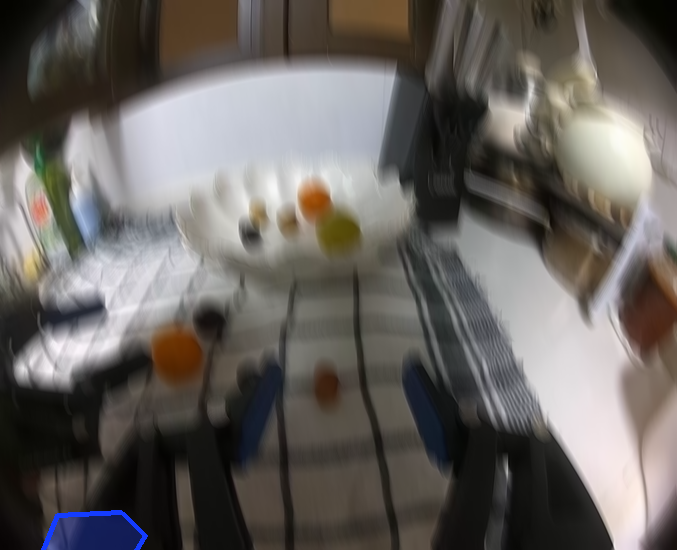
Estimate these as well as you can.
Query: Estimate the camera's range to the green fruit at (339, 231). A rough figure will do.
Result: 264 millimetres
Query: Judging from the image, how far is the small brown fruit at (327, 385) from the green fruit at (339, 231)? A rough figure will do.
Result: 157 millimetres
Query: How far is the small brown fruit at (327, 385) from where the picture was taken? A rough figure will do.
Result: 170 millimetres
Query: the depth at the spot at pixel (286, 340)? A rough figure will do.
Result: 211 millimetres
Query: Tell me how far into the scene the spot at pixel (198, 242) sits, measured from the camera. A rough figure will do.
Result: 250 millimetres
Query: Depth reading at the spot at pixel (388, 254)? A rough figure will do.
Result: 305 millimetres
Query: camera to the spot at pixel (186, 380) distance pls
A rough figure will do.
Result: 175 millimetres
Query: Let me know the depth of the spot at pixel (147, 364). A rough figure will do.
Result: 115 millimetres
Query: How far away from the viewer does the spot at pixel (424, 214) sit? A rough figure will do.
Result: 341 millimetres
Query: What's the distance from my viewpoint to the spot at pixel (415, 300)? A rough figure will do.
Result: 248 millimetres
